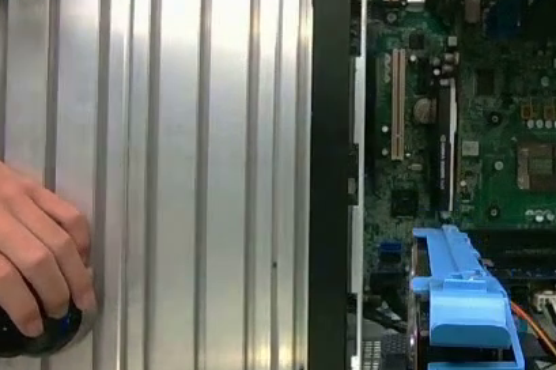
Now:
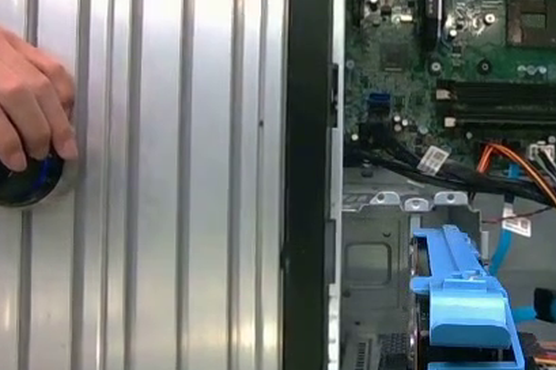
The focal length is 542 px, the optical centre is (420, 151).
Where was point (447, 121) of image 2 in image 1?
hidden
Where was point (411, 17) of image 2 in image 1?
[421, 165]
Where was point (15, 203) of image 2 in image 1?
[35, 354]
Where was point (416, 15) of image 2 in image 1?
[427, 163]
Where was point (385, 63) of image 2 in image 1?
[396, 209]
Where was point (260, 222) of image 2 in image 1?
[274, 361]
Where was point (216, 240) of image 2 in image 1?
out of view
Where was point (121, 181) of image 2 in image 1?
[138, 323]
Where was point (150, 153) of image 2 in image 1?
[166, 294]
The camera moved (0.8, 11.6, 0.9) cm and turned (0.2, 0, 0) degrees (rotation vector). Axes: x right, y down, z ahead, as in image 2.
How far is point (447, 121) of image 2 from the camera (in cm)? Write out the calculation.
Match in image 1: hidden, so can't triangulate
Depth ≈ 39.7 cm
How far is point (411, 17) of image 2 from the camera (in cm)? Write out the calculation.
Match in image 1: (421, 165)
Lens distortion: small
With the camera's turn undone = (421, 165) rotated by (-0.2, 0, 0) degrees = (421, 167)
Disparity in y = 167 − 17 = 150 px
Pixels from centre = 167 − 151 = 16 px
Depth = (focal length × move down − pixels from centre × move ahead) ÷ disparity = (542 × 11.6 − 16 × 0.9) ÷ 150 = (6287.2 − 14.4) ÷ 150 = 6272.8 ÷ 150 = 41.8 cm
